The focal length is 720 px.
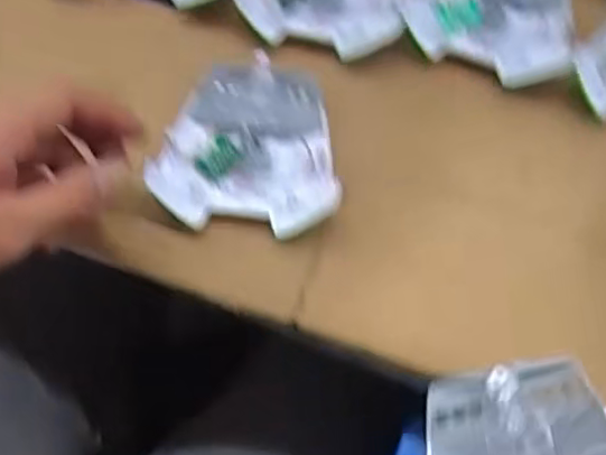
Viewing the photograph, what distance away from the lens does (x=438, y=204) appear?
0.413 metres

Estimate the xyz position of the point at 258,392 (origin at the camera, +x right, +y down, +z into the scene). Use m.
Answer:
(-0.041, 0.144, 0.622)

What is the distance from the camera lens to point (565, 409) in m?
0.321

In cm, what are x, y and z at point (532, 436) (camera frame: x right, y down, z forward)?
(9.9, 9.1, 32.3)

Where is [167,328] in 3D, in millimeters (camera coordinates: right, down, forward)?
(-112, 83, 580)

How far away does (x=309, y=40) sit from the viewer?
44.1cm

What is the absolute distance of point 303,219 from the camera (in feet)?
1.247

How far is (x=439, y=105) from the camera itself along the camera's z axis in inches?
17.22

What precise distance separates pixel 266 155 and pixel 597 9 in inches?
9.17

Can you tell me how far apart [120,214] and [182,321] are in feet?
0.727

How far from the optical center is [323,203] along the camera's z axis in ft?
1.256

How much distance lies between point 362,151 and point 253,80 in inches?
3.00

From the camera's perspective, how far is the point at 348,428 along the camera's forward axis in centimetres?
63.4

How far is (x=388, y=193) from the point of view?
41.7 cm

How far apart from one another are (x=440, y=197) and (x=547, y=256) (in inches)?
2.53

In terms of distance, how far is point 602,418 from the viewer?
0.315 m
